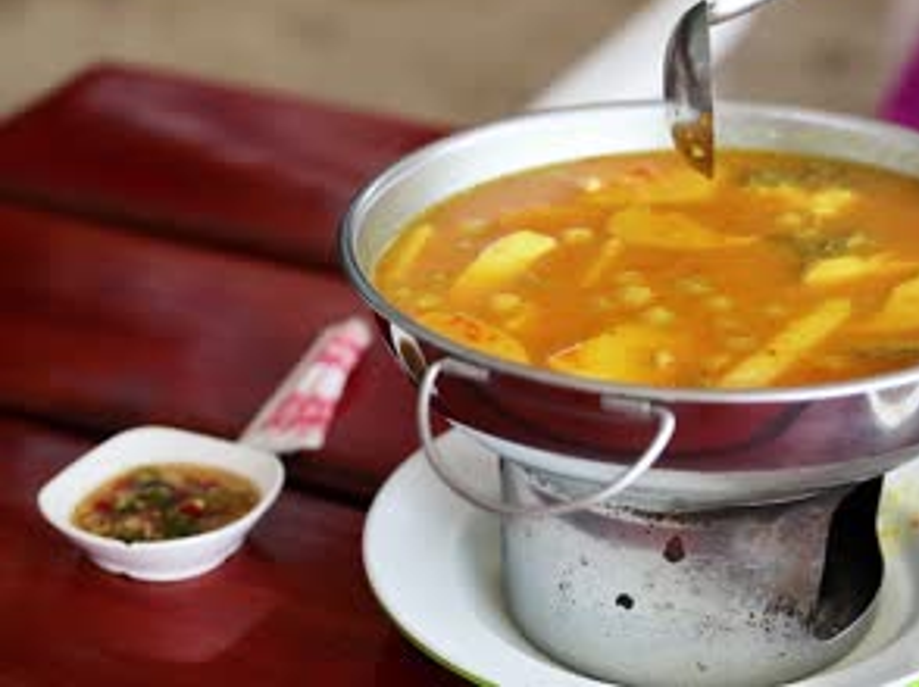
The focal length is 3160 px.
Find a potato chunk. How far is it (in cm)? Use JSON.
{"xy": [667, 229], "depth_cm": 109.4}
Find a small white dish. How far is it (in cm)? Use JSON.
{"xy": [151, 454], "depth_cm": 113.8}
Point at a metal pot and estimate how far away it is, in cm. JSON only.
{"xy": [673, 416], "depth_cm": 93.8}
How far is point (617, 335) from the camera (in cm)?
101.3
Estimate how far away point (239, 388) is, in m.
1.207
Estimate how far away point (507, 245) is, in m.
1.067
